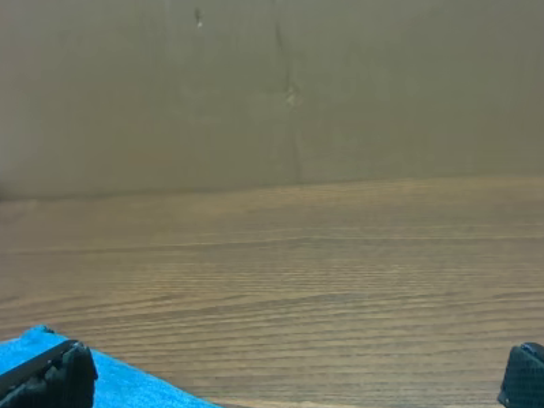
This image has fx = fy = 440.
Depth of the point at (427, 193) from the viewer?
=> 56.2 centimetres
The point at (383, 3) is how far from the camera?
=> 50.7 centimetres
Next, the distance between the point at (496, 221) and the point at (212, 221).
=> 34.4 centimetres
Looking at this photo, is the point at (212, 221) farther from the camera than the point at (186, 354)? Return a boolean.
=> true
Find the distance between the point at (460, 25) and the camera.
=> 50.1 centimetres
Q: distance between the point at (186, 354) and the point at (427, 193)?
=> 36.2 centimetres
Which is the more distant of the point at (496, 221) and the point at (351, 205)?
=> the point at (351, 205)
